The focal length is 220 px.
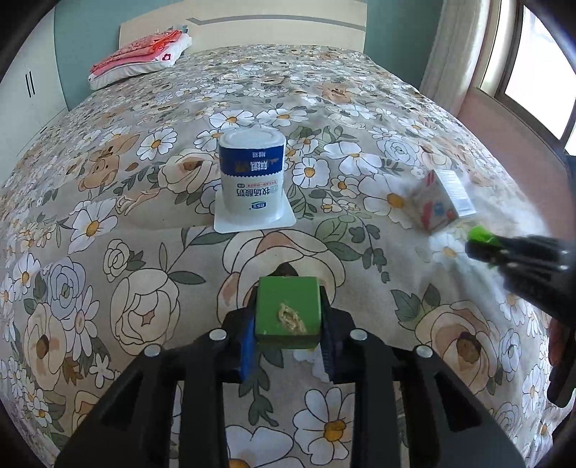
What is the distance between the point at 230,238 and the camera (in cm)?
15.7

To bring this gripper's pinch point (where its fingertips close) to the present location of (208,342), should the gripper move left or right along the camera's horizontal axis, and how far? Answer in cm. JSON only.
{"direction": "left", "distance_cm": 3.0}

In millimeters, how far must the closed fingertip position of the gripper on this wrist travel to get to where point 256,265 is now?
36

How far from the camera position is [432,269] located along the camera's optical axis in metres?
0.17

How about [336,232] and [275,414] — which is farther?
[336,232]

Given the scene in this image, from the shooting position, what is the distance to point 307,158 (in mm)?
234

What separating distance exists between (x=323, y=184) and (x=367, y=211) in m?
0.05

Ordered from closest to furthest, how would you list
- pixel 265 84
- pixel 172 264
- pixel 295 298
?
pixel 295 298, pixel 172 264, pixel 265 84

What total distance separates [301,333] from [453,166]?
35.5 centimetres

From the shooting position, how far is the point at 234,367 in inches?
2.57

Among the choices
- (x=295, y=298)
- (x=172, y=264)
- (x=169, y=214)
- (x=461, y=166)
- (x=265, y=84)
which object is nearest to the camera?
(x=295, y=298)

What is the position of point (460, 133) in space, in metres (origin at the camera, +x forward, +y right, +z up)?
(0.391, 0.436, 0.271)

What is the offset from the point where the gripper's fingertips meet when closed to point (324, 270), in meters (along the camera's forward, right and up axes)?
(0.026, 0.025, 0.012)

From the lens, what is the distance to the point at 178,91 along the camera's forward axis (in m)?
0.43

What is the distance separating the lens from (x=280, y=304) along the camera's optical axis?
9.5 cm

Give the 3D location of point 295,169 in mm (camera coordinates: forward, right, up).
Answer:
(222, 5, 73)

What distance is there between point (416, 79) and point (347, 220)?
1.87 meters

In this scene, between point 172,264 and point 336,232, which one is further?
point 336,232

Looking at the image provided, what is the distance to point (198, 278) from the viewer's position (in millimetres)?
141

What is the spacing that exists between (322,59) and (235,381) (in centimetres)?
115.2

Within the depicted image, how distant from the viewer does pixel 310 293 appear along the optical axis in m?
0.10

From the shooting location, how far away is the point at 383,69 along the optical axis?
0.82 metres

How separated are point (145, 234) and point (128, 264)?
1.20 inches

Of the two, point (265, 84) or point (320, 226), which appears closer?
point (320, 226)

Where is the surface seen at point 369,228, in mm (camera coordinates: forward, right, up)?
(182, 68, 9)

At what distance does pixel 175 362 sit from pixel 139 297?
0.316 feet

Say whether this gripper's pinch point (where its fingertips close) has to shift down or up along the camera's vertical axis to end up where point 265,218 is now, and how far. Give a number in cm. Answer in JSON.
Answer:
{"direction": "up", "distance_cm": 5.0}
